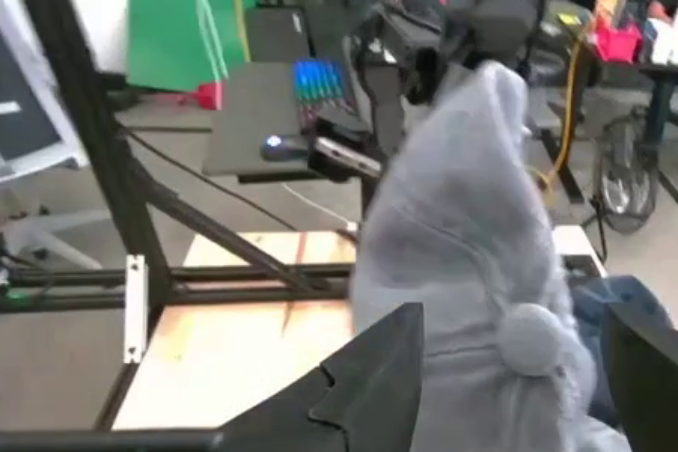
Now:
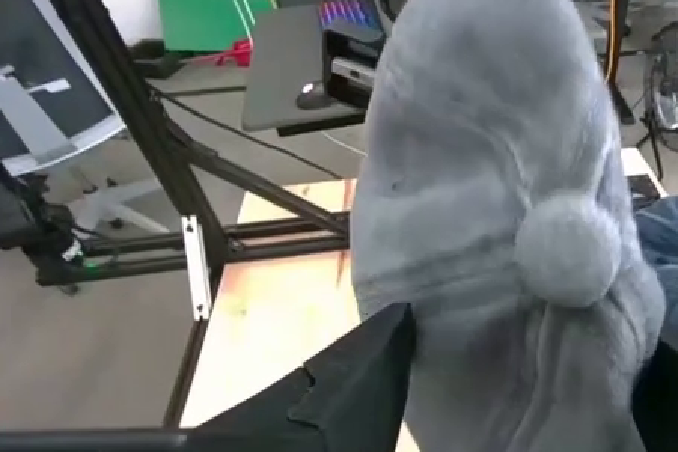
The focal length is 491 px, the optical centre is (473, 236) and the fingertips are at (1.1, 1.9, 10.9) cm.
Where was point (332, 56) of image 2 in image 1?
[316, 135]
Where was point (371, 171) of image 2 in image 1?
[371, 262]
